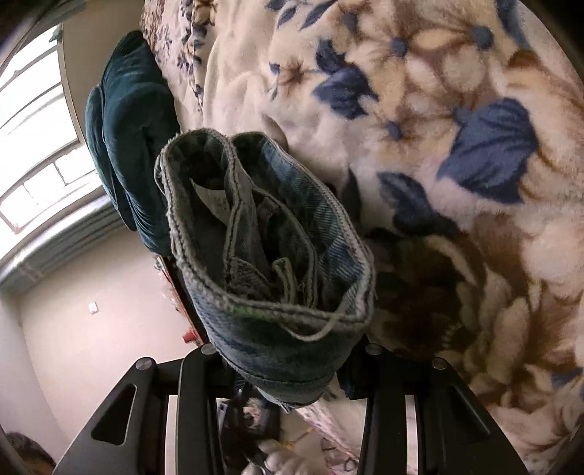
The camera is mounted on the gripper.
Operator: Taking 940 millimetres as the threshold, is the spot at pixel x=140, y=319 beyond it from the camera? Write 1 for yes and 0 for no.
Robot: 1
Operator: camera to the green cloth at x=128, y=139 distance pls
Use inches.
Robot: Looks like 14.9 inches.
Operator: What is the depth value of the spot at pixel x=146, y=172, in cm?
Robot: Maybe 49.4 centimetres.
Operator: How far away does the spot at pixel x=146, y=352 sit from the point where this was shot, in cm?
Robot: 137.5 centimetres.
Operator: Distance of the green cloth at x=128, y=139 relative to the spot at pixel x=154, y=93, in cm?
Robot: 12.5 centimetres
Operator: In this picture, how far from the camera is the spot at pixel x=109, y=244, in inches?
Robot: Its depth is about 68.1 inches.
